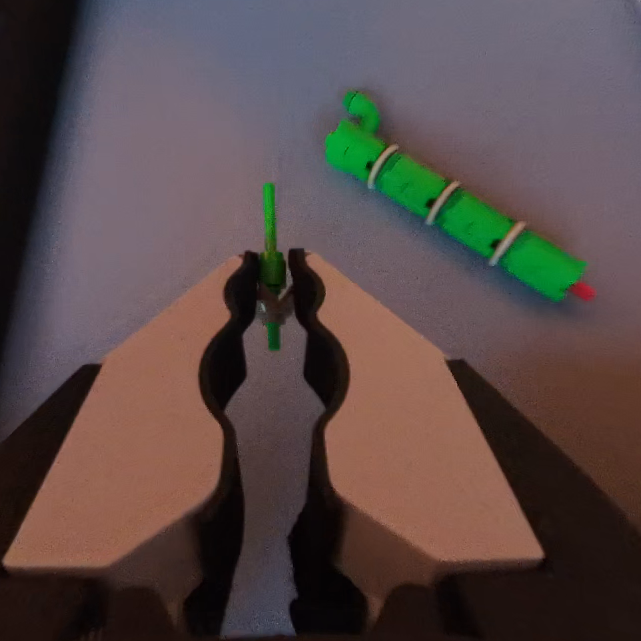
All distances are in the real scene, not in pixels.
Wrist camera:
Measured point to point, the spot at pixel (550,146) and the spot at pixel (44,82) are 0.21 m apart.
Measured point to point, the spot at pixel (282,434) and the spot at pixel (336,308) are 0.09 m apart.
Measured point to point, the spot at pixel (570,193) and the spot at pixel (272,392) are 0.13 m apart.
